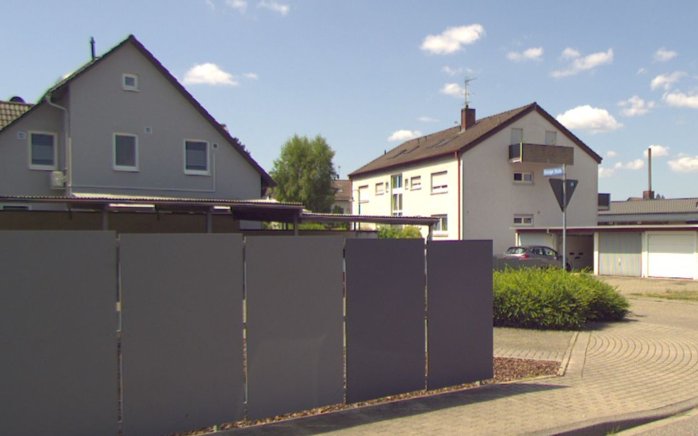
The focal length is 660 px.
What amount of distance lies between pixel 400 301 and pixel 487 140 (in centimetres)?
3696

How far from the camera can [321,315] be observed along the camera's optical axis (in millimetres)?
5643

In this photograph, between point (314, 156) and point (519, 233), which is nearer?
point (519, 233)

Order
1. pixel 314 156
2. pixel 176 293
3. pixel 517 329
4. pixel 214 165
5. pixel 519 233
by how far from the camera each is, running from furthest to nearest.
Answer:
pixel 314 156 > pixel 519 233 > pixel 214 165 > pixel 517 329 > pixel 176 293

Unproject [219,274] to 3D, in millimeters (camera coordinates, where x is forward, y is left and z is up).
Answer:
(5206, 954, -418)

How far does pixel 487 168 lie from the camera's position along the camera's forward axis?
41.6m

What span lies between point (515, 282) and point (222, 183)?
760 inches

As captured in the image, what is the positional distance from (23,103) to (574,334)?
26821 millimetres

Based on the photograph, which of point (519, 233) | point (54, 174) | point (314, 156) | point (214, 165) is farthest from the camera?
point (314, 156)

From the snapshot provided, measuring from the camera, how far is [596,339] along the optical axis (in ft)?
32.6

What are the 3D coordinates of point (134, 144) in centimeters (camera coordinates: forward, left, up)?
(2765, 820, 274)

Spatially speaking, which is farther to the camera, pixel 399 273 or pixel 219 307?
pixel 399 273

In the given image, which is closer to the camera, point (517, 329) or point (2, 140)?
point (517, 329)

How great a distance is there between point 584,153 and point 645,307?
99.9 ft

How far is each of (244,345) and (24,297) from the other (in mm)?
1503

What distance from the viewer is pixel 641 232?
30.6 meters

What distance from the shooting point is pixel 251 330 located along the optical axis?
532 cm

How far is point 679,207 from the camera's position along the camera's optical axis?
5907cm

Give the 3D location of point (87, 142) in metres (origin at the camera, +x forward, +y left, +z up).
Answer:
(26.79, 9.59, 2.68)

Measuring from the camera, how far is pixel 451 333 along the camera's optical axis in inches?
251

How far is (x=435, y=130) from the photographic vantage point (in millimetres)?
56330

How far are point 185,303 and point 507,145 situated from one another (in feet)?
128

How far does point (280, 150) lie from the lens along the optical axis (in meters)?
71.8
